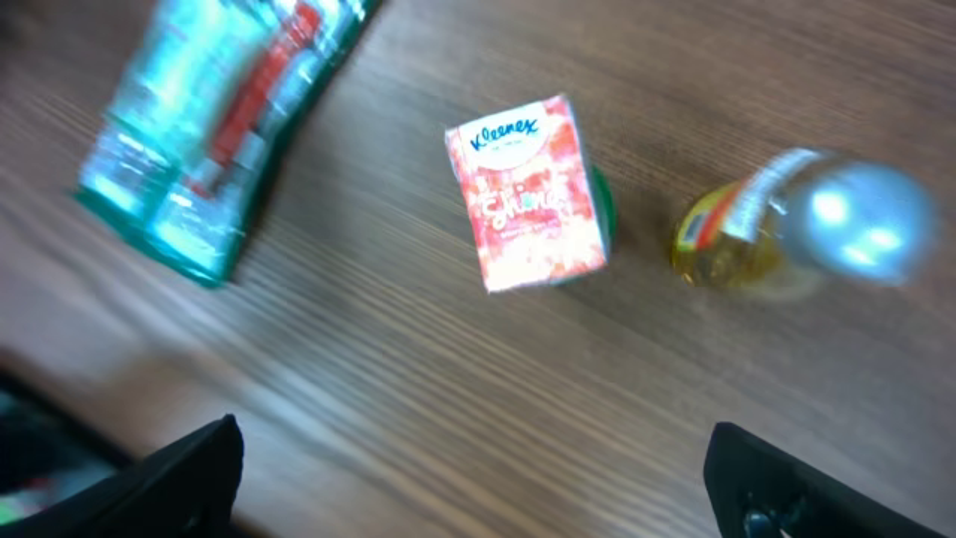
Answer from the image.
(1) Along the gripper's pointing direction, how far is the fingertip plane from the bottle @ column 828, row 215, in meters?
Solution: The bottle @ column 828, row 215: 0.054 m.
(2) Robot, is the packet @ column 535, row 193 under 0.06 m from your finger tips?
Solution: no
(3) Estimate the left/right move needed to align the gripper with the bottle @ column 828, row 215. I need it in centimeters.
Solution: That's 9.7 cm right.
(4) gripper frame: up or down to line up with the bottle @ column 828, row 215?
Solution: It's up in the gripper's frame.
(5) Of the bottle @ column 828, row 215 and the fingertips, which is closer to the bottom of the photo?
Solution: The fingertips are closer to the bottom edge than the bottle @ column 828, row 215.
